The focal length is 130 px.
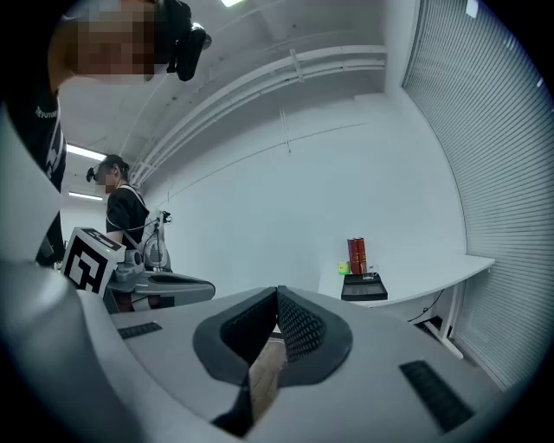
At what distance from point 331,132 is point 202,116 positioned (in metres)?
1.59

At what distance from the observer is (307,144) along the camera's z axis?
4.005 feet

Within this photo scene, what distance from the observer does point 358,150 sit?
1036 millimetres

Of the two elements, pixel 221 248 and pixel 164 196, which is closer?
pixel 221 248

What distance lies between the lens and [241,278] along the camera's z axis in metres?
1.39

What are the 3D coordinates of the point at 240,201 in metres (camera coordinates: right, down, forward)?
(-0.430, -0.241, 1.461)

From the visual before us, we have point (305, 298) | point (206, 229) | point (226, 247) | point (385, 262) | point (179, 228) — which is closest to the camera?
point (305, 298)

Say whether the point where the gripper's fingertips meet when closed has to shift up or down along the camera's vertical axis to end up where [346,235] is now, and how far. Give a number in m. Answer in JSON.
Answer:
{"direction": "down", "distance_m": 0.065}

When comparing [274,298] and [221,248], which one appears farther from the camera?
[221,248]

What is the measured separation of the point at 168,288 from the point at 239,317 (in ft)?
0.43

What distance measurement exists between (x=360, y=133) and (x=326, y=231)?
3.433 ft

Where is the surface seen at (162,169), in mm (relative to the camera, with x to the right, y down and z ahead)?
(-2767, -1273, 2412)

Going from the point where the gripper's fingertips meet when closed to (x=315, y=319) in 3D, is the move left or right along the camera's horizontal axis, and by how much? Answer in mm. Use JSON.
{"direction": "right", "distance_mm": 27}

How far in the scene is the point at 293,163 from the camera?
49.64 inches

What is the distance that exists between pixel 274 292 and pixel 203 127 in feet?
7.02

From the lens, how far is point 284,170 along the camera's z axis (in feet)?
4.24

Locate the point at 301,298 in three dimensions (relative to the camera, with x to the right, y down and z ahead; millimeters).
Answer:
(18, 56, 88)

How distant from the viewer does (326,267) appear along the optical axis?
1083mm

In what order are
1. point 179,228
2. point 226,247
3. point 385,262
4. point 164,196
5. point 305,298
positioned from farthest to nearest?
1. point 164,196
2. point 179,228
3. point 226,247
4. point 385,262
5. point 305,298

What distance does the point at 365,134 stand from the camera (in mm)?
1010

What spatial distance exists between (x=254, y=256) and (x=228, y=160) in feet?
4.21

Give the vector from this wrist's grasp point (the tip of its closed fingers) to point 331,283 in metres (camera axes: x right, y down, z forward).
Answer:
(0.382, 0.371, 0.711)

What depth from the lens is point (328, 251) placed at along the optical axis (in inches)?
42.88

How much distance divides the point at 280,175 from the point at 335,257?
949mm

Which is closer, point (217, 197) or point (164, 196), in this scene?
point (217, 197)

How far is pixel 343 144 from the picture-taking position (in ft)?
3.58

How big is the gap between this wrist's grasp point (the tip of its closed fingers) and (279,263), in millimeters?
1192
